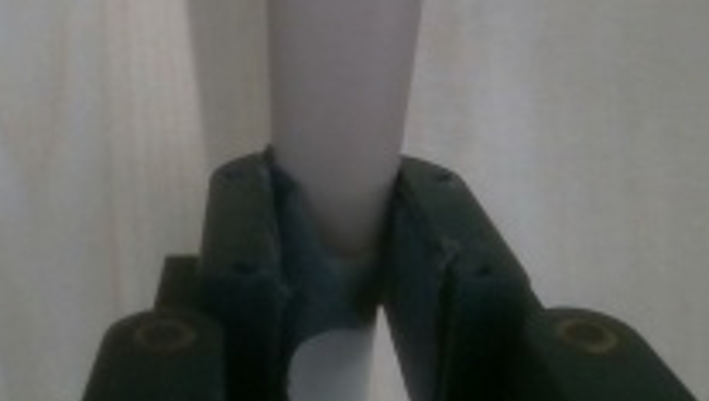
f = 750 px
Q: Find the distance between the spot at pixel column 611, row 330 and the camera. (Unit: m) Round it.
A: 0.08 m
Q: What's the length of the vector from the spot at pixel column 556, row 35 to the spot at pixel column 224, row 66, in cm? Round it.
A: 6 cm
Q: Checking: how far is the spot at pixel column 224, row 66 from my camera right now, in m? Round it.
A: 0.12 m
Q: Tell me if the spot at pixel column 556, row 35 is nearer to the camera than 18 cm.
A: Yes
